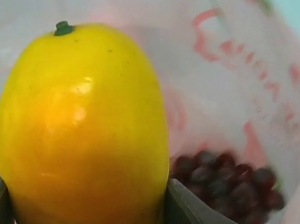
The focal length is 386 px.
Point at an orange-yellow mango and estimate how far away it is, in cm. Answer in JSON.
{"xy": [82, 170], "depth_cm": 11.0}
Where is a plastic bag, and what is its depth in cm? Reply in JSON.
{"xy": [238, 32], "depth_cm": 46.0}
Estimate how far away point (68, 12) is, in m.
0.438
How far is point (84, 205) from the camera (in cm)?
11.5
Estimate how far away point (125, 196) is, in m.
0.117
